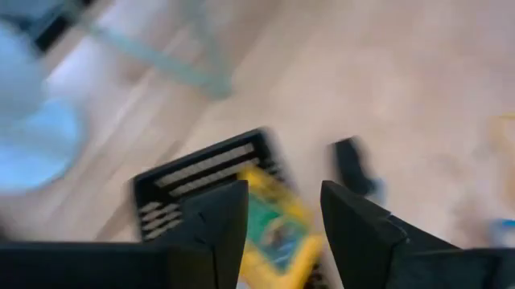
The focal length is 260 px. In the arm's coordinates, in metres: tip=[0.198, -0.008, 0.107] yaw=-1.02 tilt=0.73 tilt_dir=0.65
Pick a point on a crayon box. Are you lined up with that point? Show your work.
Crayon box: pixel (278, 229)
Where the gripper would land if it went straight down: (285, 212)
Gap right in the picture ≈ -0.005 m
Gap up in the picture ≈ -0.010 m
Picture right, in the arm's axes = (cos(yaw), sin(yaw)) = (cos(-1.02), sin(-1.02)) = (0.523, -0.852)
Picture up, in the arm's axes = (-sin(yaw), cos(yaw)) = (0.852, 0.523)
Move = gap right * picture right + gap up * picture up = -0.005 * (0.523, -0.852) + (-0.010) * (0.852, 0.523) = (-0.011, -0.001) m
Goal = tip + move = (0.198, -0.008) + (-0.011, -0.001) = (0.187, -0.009) m
Distance to move = sqrt((-0.011)^2 + (-0.001)^2) = 0.011 m
Lined up (within 0.02 m)? 0.011 < 0.02, so yes
